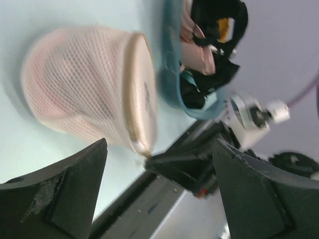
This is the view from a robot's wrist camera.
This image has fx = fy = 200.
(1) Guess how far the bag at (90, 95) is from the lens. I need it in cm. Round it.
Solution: Approximately 23 centimetres
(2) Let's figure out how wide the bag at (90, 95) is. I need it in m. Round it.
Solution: Approximately 0.18 metres
